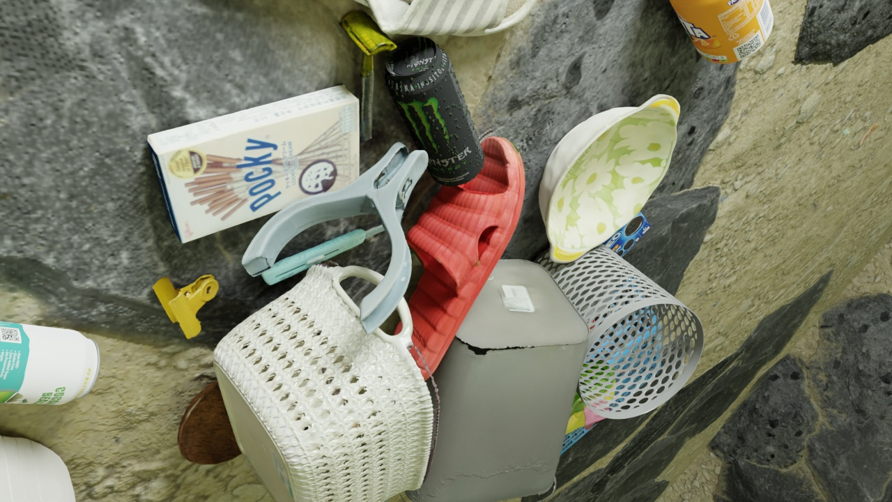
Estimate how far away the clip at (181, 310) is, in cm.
52.4
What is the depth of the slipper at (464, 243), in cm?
60.0
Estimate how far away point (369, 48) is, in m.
0.476
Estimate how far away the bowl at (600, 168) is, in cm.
72.4
